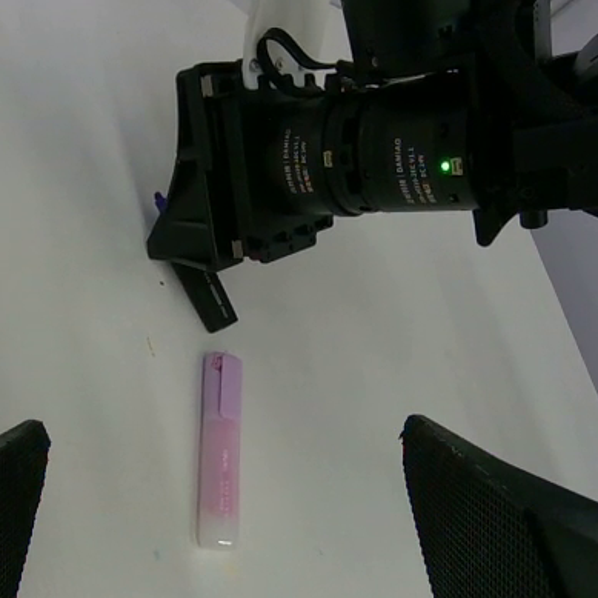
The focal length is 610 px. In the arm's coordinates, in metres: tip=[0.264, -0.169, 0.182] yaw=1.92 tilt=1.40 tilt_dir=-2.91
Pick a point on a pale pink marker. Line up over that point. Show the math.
Pale pink marker: pixel (223, 369)
Where the gripper would land: (11, 543)
Error right in the image ≈ 0.105 m
Error up in the image ≈ 0.111 m
Image right, in the arm's axes = (cos(yaw), sin(yaw)) = (cos(1.92), sin(1.92)) = (-0.342, 0.940)
Image up, in the arm's axes = (-sin(yaw), cos(yaw)) = (-0.940, -0.342)
Move = error right · image right + error up · image up = 0.105 · (-0.342, 0.940) + 0.111 · (-0.940, -0.342) = (-0.140, 0.061) m
Goal = tip + move = (0.264, -0.169) + (-0.140, 0.061) = (0.124, -0.108) m
Length of the move = √((-0.140)² + 0.061²) = 0.153 m
Lined up already (within 0.02 m)? 0.153 ≥ 0.02, so no
